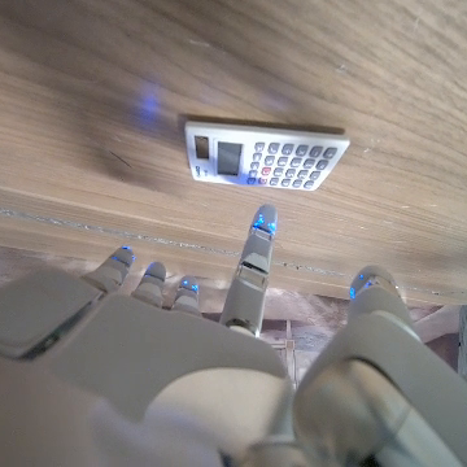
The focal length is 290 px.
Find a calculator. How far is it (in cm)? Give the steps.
Location: (240, 155)
Endpoints: (187, 150), (336, 163)
Size in pixels = sqrt((336 - 187)^2 + (163 - 150)^2) = 150 px
Actual size: about 8.5 cm
Depth = focal length * actual size / size in pixels = 290 * 8.5 / 150 = 16.4 cm
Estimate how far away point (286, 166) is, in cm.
17.1
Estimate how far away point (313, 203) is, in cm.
23.4
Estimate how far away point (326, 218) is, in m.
0.264
